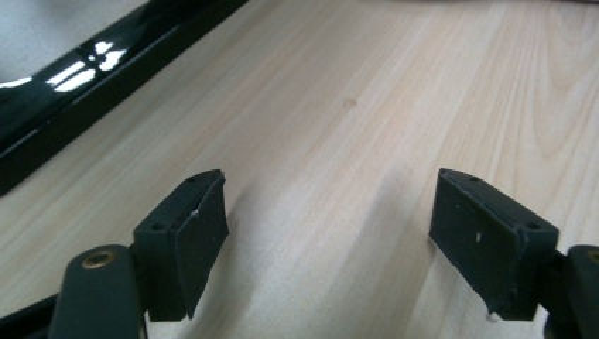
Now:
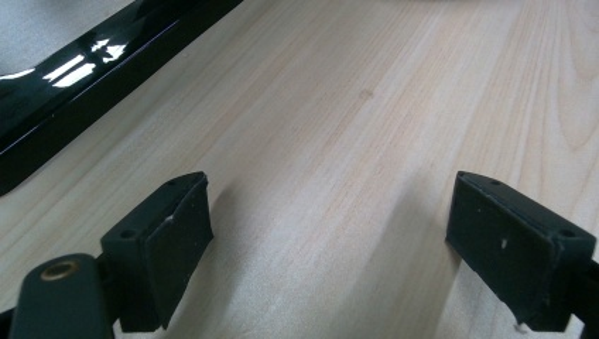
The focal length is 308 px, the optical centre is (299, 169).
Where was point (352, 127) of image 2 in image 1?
[335, 135]
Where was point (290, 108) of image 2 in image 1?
[276, 115]
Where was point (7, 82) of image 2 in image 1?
[6, 90]
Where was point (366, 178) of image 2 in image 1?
[347, 184]
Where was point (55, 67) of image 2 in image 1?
[54, 73]
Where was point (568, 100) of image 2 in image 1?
[543, 110]
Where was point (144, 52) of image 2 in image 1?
[138, 62]
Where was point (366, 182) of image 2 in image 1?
[346, 188]
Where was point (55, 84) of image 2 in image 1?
[52, 91]
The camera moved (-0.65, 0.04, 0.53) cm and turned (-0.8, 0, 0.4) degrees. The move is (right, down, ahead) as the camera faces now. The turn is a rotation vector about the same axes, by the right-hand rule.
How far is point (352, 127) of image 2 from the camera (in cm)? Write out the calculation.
Match in image 1: (335, 135)
Lens distortion: small
Corrected for the turn = (335, 135) rotated by (0.8, 0, -0.4) degrees = (335, 130)
Parallax in x = 335 - 352 = -17 px
Pixels from centre = 335 - 299 = 36 px
Depth = (focal length * move right - pixels from centre * move ahead) / parallax = (308 * (-0.65) - 36 * 0.53) / (-17) = (-200.2 - 19.08) / (-17) = -219.28 / (-17) = 12.9 cm
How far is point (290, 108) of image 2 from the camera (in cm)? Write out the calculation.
Match in image 1: (276, 115)
Lens distortion: small
Corrected for the turn = (276, 115) rotated by (0.8, 0, -0.4) degrees = (276, 111)
Parallax in x = 276 - 290 = -14 px
Pixels from centre = 276 - 299 = -23 px
Depth = (focal length * move right - pixels from centre * move ahead) / parallax = (308 * (-0.65) - (-23) * 0.53) / (-14) = (-200.2 - (-12.19)) / (-14) = -188.01 / (-14) = 13.4 cm
